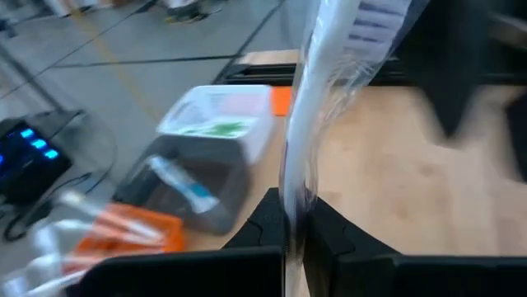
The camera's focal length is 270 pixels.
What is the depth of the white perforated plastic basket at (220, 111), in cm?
58.2
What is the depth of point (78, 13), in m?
5.543
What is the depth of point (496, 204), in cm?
34.3
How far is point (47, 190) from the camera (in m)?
2.073
